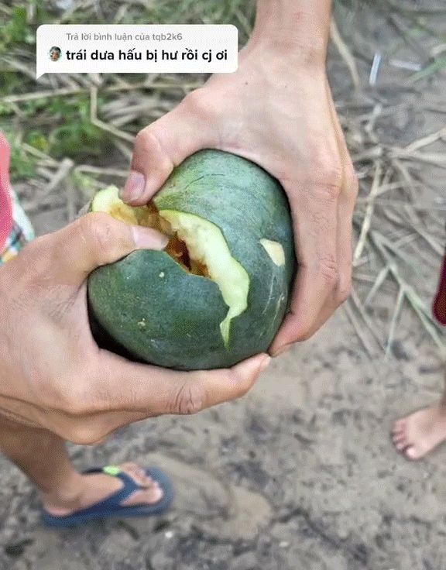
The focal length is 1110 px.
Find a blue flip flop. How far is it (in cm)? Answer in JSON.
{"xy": [116, 499], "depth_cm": 191.9}
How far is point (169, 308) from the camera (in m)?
1.32
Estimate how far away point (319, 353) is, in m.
2.15
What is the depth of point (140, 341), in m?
1.34
